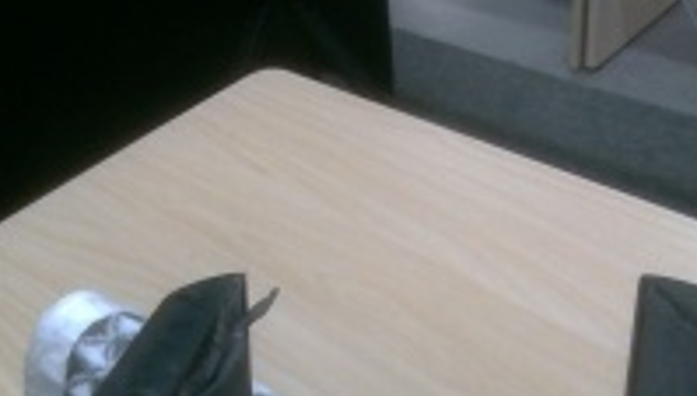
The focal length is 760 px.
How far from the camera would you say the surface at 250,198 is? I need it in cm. 53.8 centimeters
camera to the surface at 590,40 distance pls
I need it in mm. 1703 millimeters
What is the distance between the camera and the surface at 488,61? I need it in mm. 1848 millimeters
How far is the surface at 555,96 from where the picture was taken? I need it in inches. 66.9 inches
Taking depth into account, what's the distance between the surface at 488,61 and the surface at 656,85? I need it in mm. 390 millimeters
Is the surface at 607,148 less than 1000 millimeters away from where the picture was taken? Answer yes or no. No
